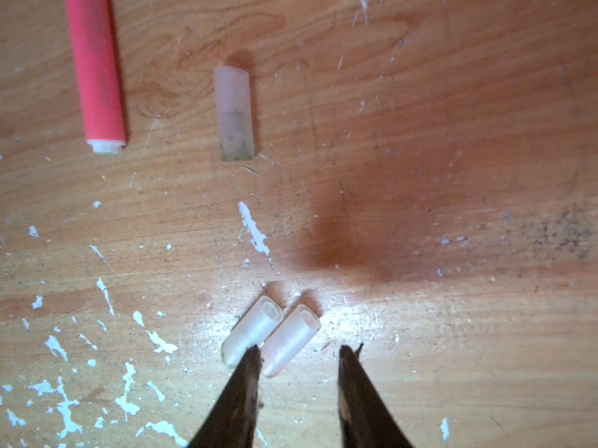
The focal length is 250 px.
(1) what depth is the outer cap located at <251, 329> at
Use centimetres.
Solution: I'd say 12.6 cm.
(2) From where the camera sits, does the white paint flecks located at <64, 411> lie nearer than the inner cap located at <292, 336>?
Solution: no
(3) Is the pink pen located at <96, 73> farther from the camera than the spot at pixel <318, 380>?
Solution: no
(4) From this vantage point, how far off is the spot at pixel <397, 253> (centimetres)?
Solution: Around 11.9 cm.
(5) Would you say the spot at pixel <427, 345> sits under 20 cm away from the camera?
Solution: yes
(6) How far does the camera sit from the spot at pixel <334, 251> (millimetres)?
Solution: Its depth is about 124 mm.
